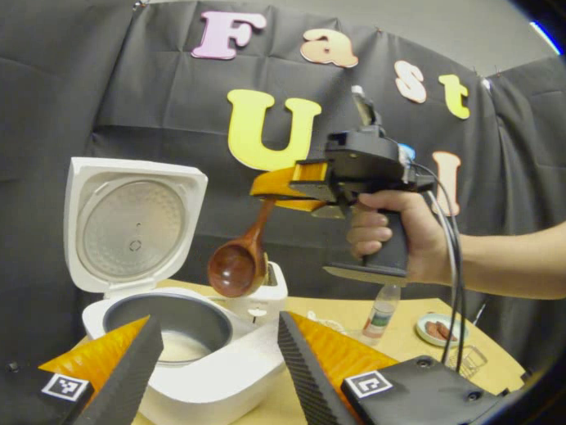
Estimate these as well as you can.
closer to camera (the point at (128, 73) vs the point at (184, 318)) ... point at (184, 318)
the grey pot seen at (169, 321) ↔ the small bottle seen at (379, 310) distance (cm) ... 52
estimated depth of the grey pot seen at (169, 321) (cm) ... 47
